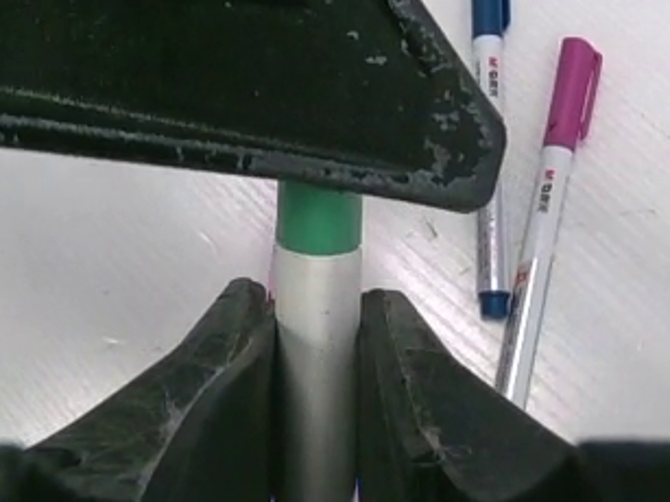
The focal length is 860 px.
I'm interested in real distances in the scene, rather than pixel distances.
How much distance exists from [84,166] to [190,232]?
0.049 meters

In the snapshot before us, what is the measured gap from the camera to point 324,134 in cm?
10.8

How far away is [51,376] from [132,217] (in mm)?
61

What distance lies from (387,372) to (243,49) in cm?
4.3

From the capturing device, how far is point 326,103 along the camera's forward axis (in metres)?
0.107

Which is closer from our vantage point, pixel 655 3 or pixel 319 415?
pixel 319 415

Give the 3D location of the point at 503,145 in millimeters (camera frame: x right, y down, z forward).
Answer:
(22, -14, 113)

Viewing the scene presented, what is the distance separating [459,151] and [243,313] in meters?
0.040

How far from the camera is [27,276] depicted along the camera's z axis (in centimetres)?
30.5

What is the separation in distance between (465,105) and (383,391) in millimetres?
38

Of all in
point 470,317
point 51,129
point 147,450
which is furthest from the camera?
point 470,317

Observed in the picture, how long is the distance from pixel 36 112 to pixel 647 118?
0.244 meters

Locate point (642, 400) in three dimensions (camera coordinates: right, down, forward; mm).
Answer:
(97, 47, 273)

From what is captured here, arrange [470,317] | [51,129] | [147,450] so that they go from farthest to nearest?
[470,317], [51,129], [147,450]

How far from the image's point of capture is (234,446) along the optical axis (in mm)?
80

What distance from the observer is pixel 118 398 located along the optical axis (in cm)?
9.3

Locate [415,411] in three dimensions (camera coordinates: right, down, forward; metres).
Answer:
(0.008, 0.016, 0.089)

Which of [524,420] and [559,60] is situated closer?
[524,420]

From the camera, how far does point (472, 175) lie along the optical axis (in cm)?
11.2

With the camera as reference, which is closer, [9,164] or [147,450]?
[147,450]

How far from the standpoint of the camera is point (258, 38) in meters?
0.104

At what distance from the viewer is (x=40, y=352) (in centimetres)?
29.7

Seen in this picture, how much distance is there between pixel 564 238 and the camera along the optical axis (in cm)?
28.8
